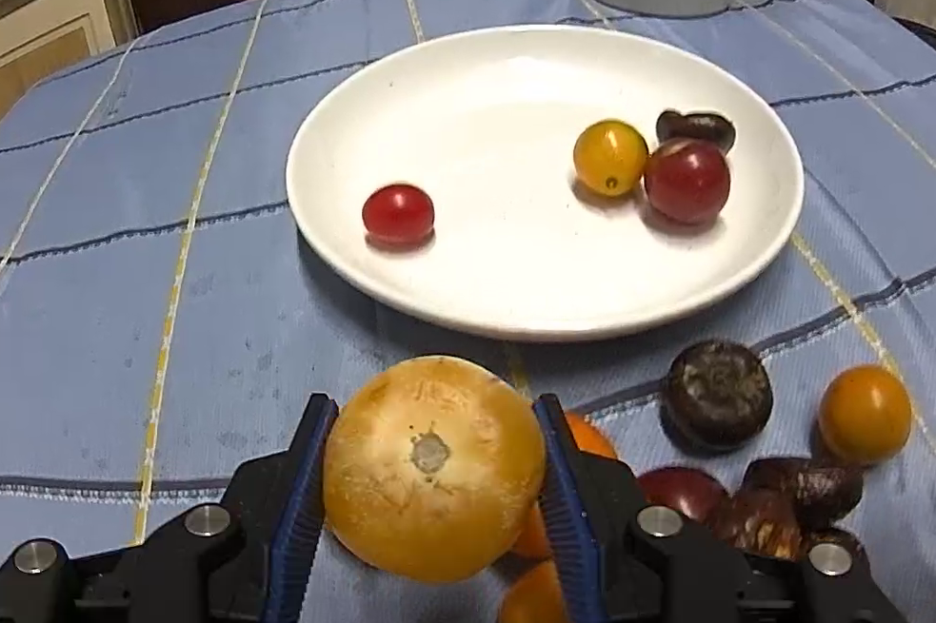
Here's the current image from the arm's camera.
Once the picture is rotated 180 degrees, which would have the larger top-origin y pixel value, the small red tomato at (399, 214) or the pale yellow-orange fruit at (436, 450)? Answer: the small red tomato
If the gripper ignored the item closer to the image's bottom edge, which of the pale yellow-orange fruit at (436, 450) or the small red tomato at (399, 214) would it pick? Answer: the small red tomato
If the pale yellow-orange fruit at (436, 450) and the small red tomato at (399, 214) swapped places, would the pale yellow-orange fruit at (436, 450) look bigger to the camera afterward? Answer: no
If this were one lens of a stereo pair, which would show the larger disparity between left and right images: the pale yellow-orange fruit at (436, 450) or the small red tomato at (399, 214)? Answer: the pale yellow-orange fruit
